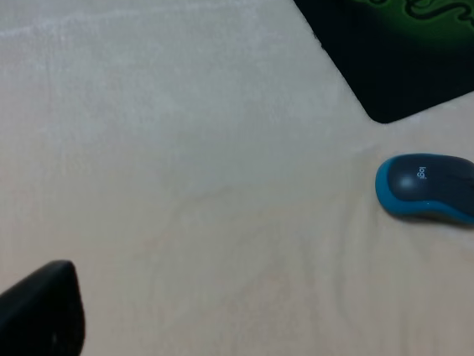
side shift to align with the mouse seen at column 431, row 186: right by 13 cm
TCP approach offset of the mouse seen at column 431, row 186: 27 cm
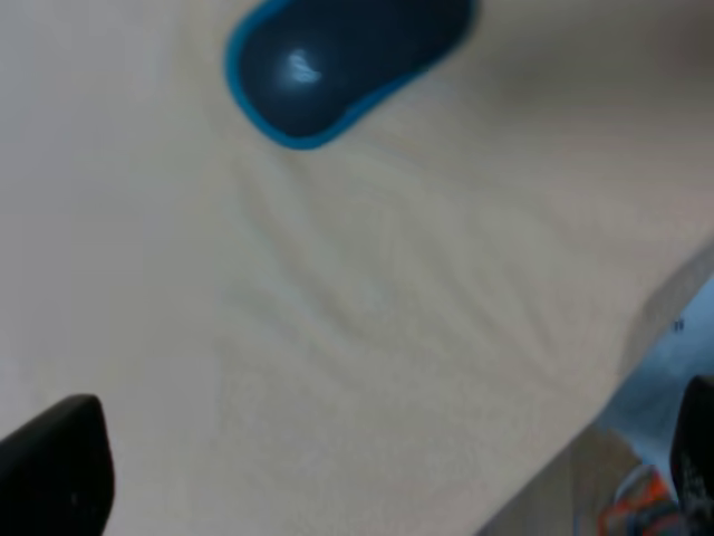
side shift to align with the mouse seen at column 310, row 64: left by 2 cm
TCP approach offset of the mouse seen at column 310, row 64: 15 cm
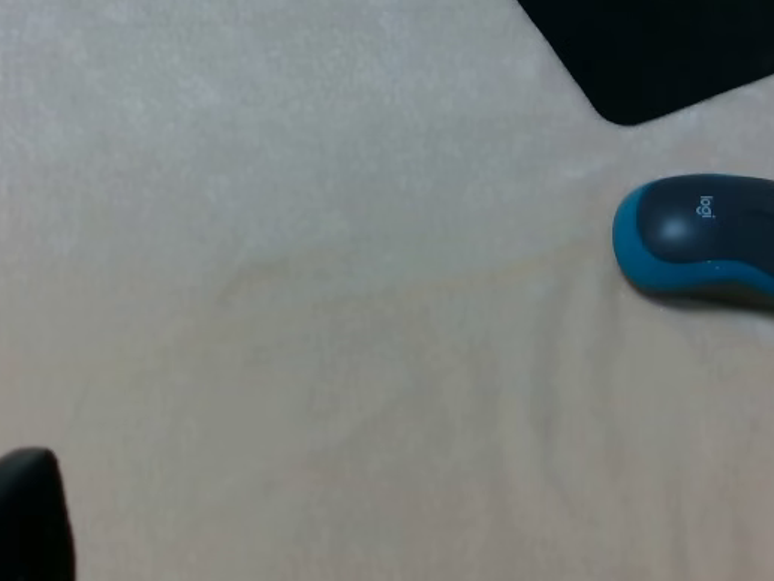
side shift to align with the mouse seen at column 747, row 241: right by 14 cm
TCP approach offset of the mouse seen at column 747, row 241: 25 cm
